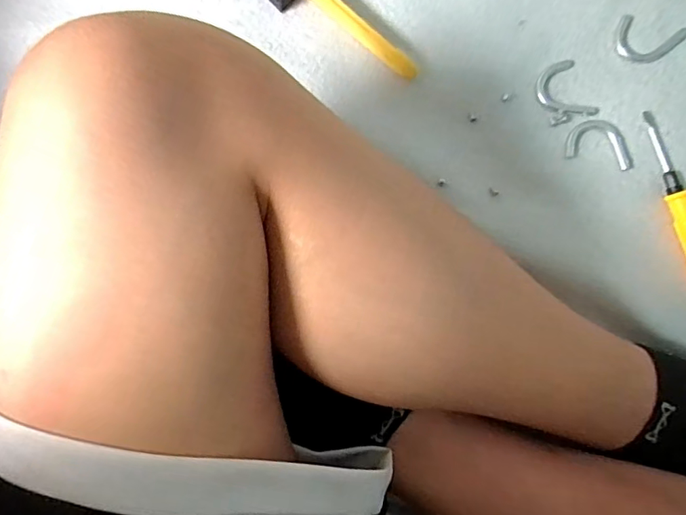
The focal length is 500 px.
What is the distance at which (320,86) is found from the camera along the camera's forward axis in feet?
1.211

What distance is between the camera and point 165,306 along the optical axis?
0.652 feet

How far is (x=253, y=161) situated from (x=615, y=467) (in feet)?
0.876

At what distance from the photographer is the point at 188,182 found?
0.637 feet

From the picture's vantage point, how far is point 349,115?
0.368 metres

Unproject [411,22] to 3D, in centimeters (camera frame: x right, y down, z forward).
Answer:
(5.2, -17.6, 37.5)

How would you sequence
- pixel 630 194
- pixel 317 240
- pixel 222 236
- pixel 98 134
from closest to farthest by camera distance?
pixel 98 134 → pixel 222 236 → pixel 317 240 → pixel 630 194

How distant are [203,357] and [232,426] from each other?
44 millimetres

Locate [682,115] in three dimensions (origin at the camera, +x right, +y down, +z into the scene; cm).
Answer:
(24.7, -10.3, 36.5)

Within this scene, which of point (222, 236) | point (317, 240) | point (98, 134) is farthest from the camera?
point (317, 240)

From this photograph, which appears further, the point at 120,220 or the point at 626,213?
the point at 626,213

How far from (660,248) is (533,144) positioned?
114 mm

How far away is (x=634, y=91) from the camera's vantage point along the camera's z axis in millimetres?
365

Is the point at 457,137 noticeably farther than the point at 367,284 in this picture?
Yes

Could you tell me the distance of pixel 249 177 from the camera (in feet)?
0.687

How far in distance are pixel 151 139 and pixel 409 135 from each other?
0.729 feet

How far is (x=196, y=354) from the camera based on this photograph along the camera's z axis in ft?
0.688

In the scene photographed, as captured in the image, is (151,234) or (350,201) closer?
(151,234)

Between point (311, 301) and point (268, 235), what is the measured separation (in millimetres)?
36

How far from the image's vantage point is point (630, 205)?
0.358 m

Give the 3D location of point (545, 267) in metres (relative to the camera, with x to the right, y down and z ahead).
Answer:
(0.144, 0.007, 0.358)

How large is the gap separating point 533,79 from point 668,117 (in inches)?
3.98

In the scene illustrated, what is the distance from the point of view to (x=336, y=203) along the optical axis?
22.5cm
